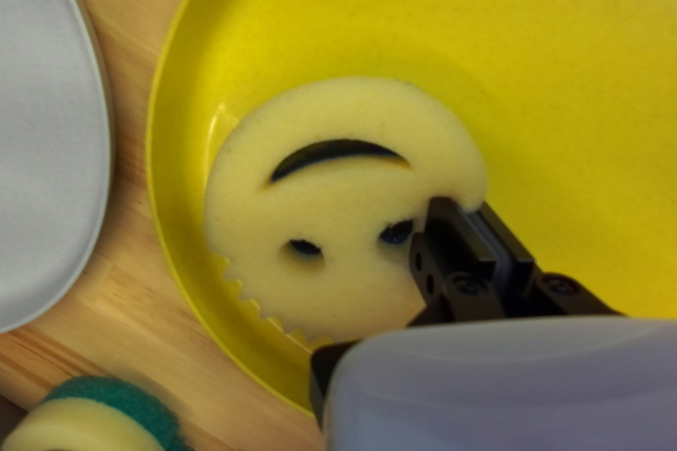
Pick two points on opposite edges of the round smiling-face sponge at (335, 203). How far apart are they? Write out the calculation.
True span ≈ 10.2 cm
Edge pixels: (270, 320), (403, 81)
Apparent span = √((403 - 270)² + (320 - 81)²) = 274 px
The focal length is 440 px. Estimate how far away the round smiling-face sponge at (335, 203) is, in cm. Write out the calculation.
Depth = focal length · true span / apparent span = 440 · 10.2 / 274 = 16.4 cm
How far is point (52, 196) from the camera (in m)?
0.222
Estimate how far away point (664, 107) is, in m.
0.157
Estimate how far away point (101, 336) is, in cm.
25.5
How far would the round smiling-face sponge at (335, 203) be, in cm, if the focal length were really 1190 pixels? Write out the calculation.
Depth = focal length · true span / apparent span = 1190 · 10.2 / 274 = 44.3 cm
